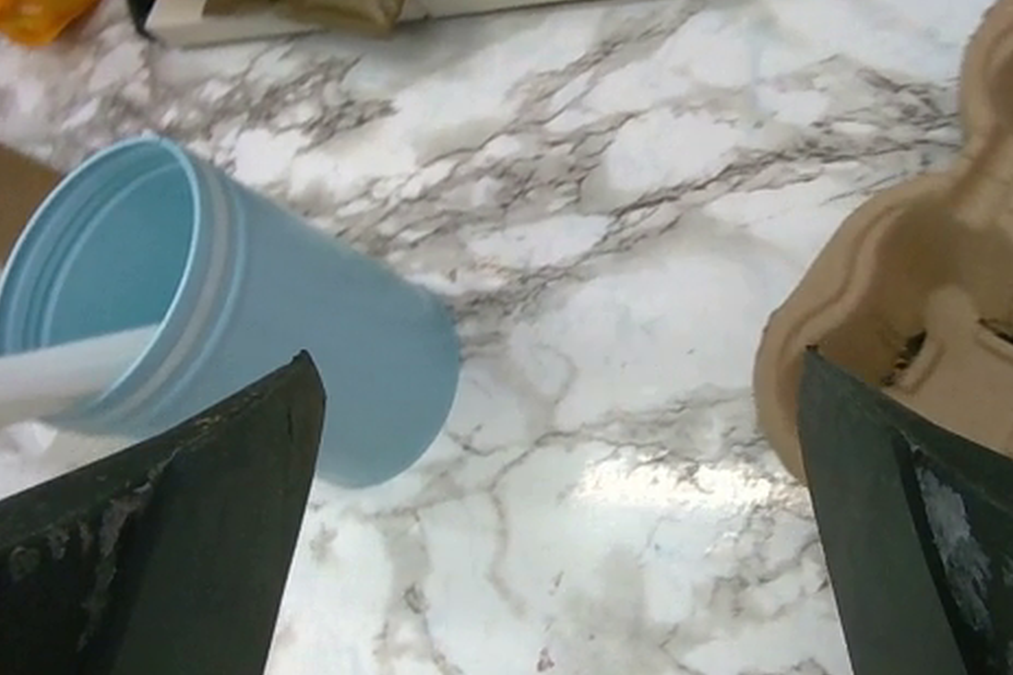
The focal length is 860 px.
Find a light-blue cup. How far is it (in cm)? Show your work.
Location: (145, 239)
Opposite edges: (24, 231), (415, 457)
Size in the image = sqrt((415 - 24)^2 + (457 - 231)^2) = 452 px
Actual size ≈ 18.3 cm
Distance from the camera = focal length * actual size / size in the image = 860 * 18.3 / 452 = 34.8 cm
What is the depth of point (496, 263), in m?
0.421
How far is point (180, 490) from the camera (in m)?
0.098
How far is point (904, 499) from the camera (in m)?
0.097
